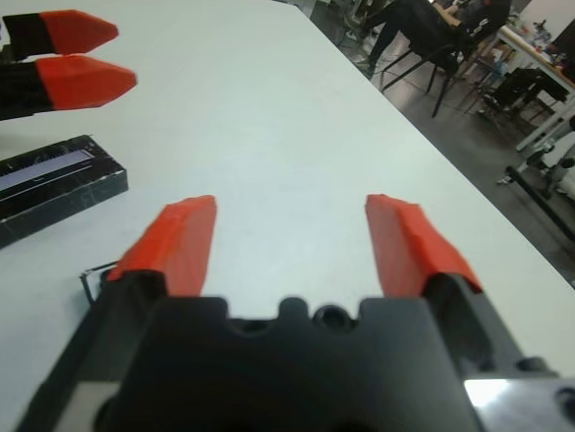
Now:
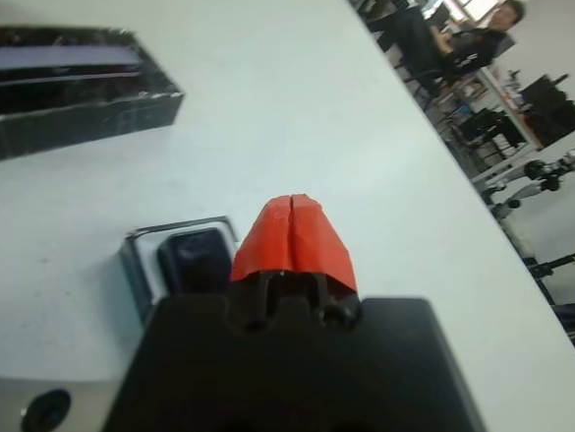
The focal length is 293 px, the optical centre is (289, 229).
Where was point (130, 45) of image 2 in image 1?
[85, 147]
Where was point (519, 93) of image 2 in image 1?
[552, 44]
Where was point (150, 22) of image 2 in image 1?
[112, 116]
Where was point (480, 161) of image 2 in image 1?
[525, 124]
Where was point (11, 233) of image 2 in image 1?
[20, 284]
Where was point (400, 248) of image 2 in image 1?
[342, 244]
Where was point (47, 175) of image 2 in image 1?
[40, 245]
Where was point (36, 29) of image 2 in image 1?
[23, 156]
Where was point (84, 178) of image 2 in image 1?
[63, 242]
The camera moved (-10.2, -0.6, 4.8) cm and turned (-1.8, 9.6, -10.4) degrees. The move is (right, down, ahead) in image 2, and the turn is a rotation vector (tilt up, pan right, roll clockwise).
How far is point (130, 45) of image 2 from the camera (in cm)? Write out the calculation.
Match in image 1: (85, 147)
Lens distortion: small
Without the rotation = (85, 147) rotated by (1.8, -9.6, 10.4) degrees = (22, 78)
Shift in x = 22 - 130 = -108 px
Pixels from centre = 22 - 289 = -267 px
Depth = (focal length * move right - pixels from centre * move ahead) / shift = (293 * (-10.2) - (-267) * 4.8) / (-108) = (-2988.6 - (-1281.6)) / (-108) = -1707 / (-108) = 15.8 cm
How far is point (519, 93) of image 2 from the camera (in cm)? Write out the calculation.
Match in image 1: (552, 44)
Lens distortion: too large to triangulate
Estimated depth ~ 321.9 cm
